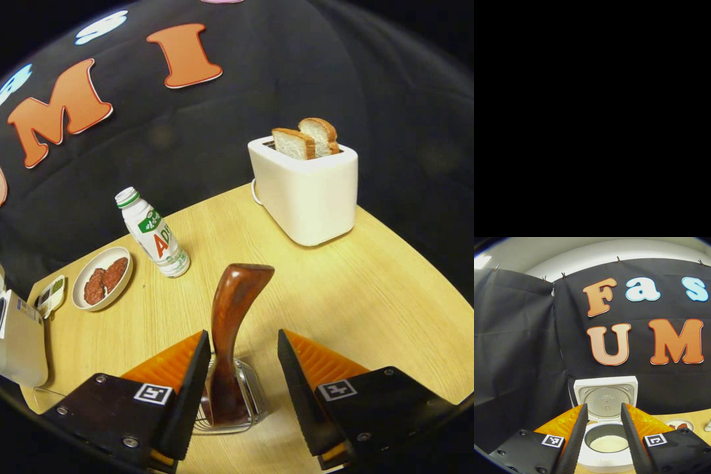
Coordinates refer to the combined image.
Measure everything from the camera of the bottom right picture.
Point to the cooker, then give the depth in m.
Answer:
(606, 444), 0.387 m

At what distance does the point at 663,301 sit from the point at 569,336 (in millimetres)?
811

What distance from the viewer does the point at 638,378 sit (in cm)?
73.0

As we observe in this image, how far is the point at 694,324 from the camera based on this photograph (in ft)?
1.615

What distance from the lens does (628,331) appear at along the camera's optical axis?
725 millimetres

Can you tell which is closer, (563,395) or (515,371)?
(515,371)

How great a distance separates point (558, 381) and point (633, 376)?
2.399 ft

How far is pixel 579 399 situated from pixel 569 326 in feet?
2.483

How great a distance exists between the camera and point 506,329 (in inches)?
23.94

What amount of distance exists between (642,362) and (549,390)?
2.398 ft

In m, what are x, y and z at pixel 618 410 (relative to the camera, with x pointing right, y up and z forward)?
(0.107, -0.263, 0.437)

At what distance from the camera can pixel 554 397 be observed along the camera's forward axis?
881mm

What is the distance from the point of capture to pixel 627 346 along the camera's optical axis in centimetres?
74.2

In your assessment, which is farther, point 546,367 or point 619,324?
point 546,367

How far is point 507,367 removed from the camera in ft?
1.940

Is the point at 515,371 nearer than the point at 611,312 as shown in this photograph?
Yes

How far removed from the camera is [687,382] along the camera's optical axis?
0.550 metres

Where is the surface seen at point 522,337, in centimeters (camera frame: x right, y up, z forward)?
(-49.5, 14.4, 72.1)
